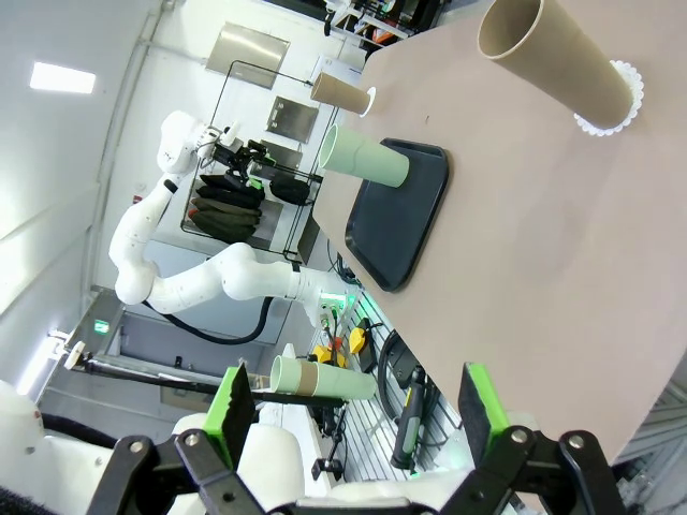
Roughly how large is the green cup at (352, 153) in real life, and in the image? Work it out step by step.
Physical span ≈ 17.5 cm
Endpoints: (322, 143), (407, 174)
Span in pixels = √((407 - 322)² + (174 - 143)²) = 90 px
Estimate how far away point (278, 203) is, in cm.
462.0
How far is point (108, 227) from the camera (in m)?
4.118
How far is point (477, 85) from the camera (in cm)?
56.5
